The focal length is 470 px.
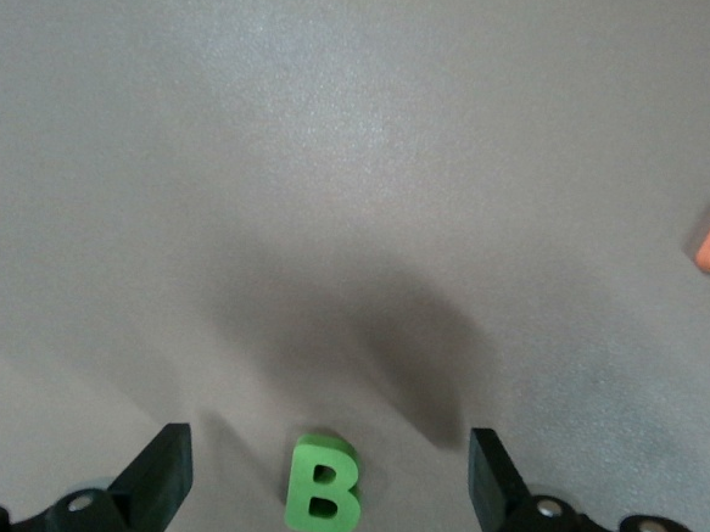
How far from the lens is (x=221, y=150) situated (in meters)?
0.153

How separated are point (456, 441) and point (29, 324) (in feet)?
0.500

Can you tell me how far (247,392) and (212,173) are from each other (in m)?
0.074

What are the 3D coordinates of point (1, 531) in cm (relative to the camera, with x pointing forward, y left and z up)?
(9.8, 7.4, -5.5)

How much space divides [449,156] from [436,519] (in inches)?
4.80

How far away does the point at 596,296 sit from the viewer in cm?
14.8

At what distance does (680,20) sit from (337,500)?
7.18 inches

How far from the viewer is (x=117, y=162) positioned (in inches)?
6.14

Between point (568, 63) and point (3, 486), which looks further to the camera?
point (3, 486)

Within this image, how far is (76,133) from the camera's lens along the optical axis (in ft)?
0.512

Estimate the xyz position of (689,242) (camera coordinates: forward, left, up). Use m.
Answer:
(0.144, -0.104, 0.007)

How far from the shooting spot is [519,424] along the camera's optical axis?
0.154m

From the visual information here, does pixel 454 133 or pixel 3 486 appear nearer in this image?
pixel 454 133

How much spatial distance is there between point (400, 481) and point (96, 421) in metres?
0.108

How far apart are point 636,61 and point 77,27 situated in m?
0.175

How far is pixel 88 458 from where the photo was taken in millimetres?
167

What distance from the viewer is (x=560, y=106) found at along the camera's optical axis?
143mm

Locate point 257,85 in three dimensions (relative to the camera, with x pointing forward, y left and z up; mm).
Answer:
(150, 31, 57)

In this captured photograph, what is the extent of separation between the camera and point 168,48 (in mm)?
151

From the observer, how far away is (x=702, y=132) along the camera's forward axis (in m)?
0.140
